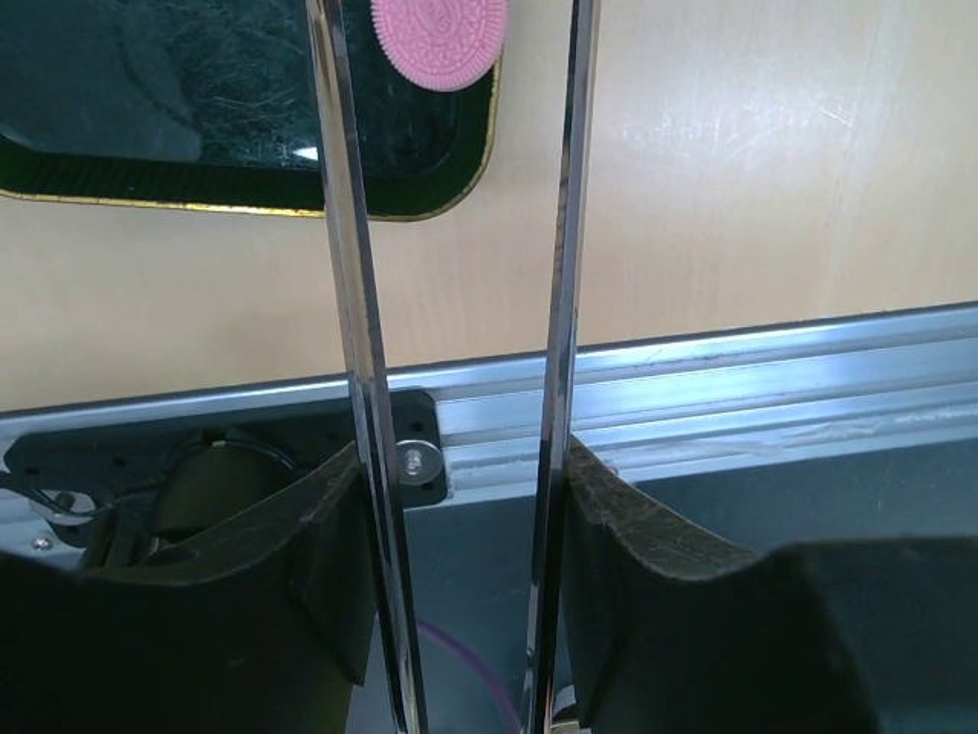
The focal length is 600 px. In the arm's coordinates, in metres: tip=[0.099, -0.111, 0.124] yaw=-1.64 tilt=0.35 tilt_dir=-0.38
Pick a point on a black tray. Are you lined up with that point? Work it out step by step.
Black tray: pixel (144, 103)
Spot straight below the gripper: (448, 265)
Error right in the image ≈ -0.100 m
Error up in the image ≈ 0.066 m
Image right, in the arm's axes = (cos(yaw), sin(yaw)) = (cos(-1.64), sin(-1.64)) = (-0.069, -0.998)
Image up, in the arm's axes = (-sin(yaw), cos(yaw)) = (0.998, -0.069)
Move = error right * image right + error up * image up = -0.100 * (-0.069, -0.998) + 0.066 * (0.998, -0.069) = (0.073, 0.095) m
New position = tip + move = (0.099, -0.111) + (0.073, 0.095) = (0.172, -0.016) m
Distance to move = sqrt(0.073^2 + 0.095^2) = 0.120 m
Lined up (within 0.02 m)? 0.120 >= 0.02, so no
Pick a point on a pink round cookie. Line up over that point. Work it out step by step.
Pink round cookie: pixel (443, 45)
Spot straight below the gripper: (448, 265)
Error right in the image ≈ 0.002 m
Error up in the image ≈ 0.082 m
Image right, in the arm's axes = (cos(yaw), sin(yaw)) = (cos(-1.64), sin(-1.64)) = (-0.069, -0.998)
Image up, in the arm's axes = (-sin(yaw), cos(yaw)) = (0.998, -0.069)
Move = error right * image right + error up * image up = 0.002 * (-0.069, -0.998) + 0.082 * (0.998, -0.069) = (0.082, -0.008) m
New position = tip + move = (0.099, -0.111) + (0.082, -0.008) = (0.181, -0.119) m
Distance to move = sqrt(0.082^2 + (-0.008)^2) = 0.082 m
Lined up before the move (within 0.02 m)? 0.082 >= 0.02, so no
